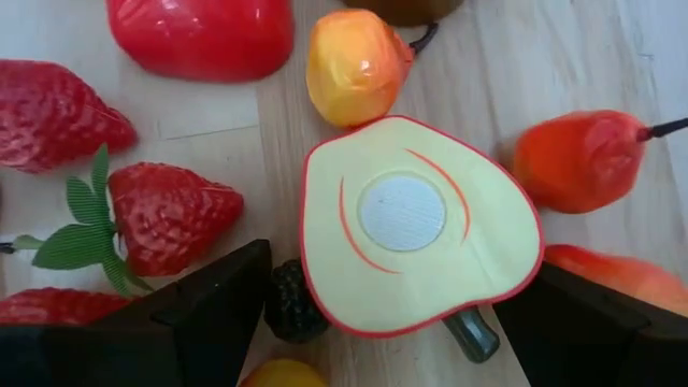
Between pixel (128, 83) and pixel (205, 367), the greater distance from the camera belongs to pixel (128, 83).
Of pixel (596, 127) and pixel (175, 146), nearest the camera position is pixel (596, 127).
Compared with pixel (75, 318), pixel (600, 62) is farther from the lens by 2.5 cm.
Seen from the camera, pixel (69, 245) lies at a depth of 8.0 cm.
